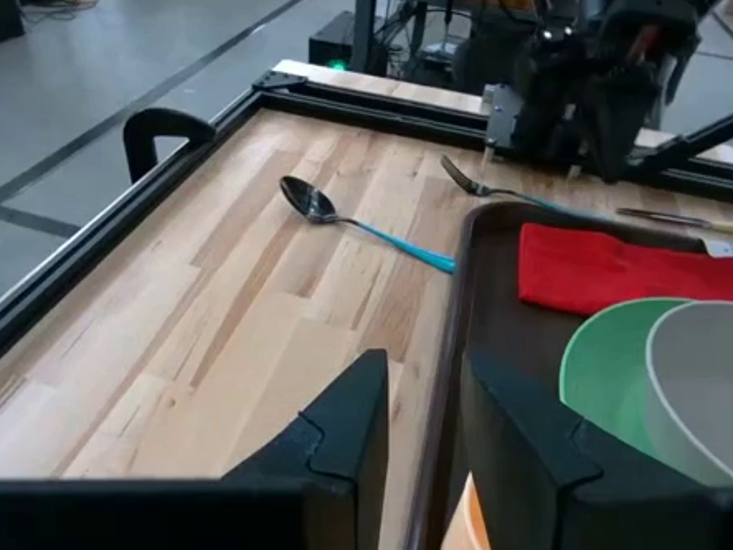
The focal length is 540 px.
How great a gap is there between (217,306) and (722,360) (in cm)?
39.3

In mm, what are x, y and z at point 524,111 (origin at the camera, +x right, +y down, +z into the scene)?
(196, -203, 661)

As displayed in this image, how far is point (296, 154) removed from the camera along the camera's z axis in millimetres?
650

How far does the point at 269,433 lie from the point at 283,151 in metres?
0.394

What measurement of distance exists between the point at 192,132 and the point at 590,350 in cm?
47.9

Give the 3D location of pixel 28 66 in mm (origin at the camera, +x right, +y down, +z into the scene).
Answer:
(-1885, -1163, 3051)

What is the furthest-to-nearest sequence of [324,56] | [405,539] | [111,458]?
[324,56] → [111,458] → [405,539]

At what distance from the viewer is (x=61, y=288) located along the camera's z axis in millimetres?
436

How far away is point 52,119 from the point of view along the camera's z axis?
8.498 feet

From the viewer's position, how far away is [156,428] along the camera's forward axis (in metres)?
0.353

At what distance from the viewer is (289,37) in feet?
12.286

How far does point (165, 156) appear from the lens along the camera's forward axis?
0.624 meters

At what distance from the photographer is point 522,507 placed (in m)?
0.073

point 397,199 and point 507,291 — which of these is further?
point 397,199

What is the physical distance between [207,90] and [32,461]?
2.946m

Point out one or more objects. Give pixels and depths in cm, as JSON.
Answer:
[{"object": "fork", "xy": [468, 182], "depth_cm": 61.7}]

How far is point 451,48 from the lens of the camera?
9.283ft
